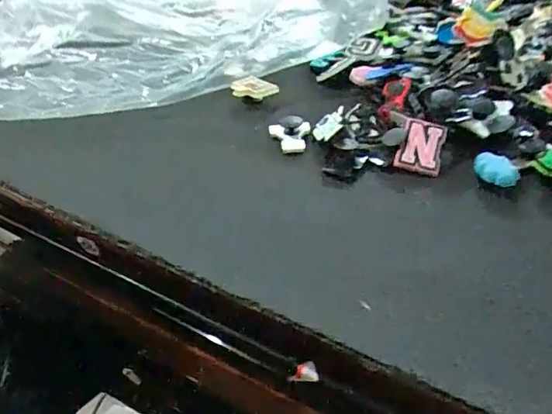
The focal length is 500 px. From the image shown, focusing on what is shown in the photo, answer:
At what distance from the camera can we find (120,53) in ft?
1.209

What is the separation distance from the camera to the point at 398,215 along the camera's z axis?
0.763ft

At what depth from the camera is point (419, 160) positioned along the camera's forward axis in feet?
0.738

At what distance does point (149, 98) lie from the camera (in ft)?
0.982

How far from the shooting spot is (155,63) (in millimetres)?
348

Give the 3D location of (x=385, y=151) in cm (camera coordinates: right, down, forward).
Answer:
(5.1, -2.6, 23.1)

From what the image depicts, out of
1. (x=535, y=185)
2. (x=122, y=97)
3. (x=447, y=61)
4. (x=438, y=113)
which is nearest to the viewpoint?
(x=535, y=185)

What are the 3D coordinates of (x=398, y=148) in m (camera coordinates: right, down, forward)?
(0.056, -0.027, 0.228)

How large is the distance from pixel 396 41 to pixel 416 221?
152mm

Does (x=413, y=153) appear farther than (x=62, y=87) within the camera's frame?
No

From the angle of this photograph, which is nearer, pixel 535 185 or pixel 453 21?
pixel 535 185

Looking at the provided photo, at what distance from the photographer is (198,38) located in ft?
1.208

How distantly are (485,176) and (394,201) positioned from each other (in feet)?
0.131

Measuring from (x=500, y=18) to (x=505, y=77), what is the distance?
84 mm

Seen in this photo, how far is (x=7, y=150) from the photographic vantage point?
0.989 ft

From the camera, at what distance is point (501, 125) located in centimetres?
22.9

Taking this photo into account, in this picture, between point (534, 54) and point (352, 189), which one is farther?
point (534, 54)

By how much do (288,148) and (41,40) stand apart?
0.251 metres

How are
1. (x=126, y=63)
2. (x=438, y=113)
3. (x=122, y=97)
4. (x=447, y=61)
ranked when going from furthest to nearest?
(x=126, y=63) > (x=122, y=97) > (x=447, y=61) > (x=438, y=113)

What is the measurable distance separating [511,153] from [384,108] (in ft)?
0.211

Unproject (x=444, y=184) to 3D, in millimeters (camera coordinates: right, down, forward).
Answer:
(75, -10, 222)

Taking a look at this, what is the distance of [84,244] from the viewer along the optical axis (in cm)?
22.2

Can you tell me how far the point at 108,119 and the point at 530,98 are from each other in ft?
0.733
